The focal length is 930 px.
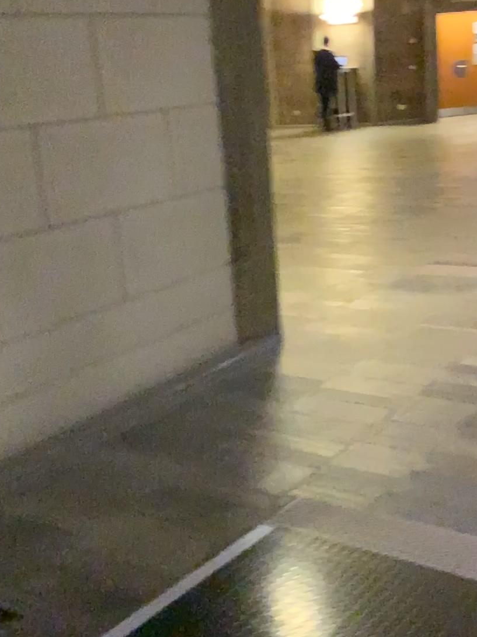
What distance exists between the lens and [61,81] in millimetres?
3730

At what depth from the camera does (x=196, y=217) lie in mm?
4552

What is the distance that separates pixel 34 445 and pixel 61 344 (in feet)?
1.43

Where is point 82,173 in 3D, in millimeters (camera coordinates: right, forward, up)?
(-647, 3885, 603)

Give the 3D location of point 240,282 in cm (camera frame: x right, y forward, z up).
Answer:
(1, 481, 18)

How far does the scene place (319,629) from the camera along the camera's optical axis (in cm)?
236

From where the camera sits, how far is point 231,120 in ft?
15.1

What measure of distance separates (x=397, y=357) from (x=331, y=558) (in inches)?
76.8

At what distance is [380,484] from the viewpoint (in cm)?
321

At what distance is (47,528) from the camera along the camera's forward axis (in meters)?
3.09

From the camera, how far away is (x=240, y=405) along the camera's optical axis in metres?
4.07

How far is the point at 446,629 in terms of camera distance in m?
2.32

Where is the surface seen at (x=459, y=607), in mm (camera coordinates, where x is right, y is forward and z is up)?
(581, 2420, -759)

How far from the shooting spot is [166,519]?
10.2 feet
